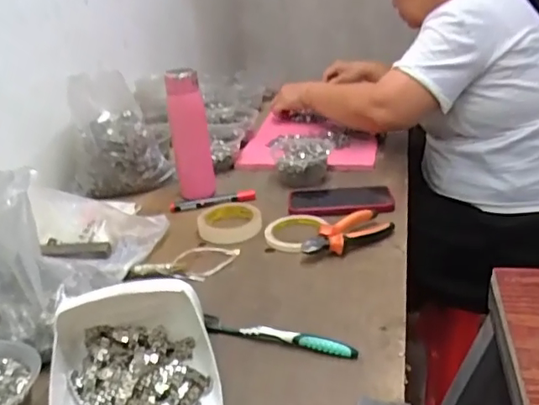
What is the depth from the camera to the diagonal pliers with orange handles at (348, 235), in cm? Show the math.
Edge pixels: (305, 254), (389, 222)
Real size parallel to the image plane ≈ 12.7 cm
Size in pixels = √((389 - 305)² + (254 - 222)²) = 90 px
Focal length ≈ 550 px
Depth = focal length × real size / size in pixels = 550 × 12.7 / 90 = 77.6 cm
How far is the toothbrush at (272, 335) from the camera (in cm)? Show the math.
Edge pixels: (204, 322), (357, 352)
Real size parallel to the image plane ≈ 17.0 cm
Size in pixels = √((357 - 204)² + (352 - 322)²) = 156 px
Depth = focal length × real size / size in pixels = 550 × 17.0 / 156 = 59.9 cm
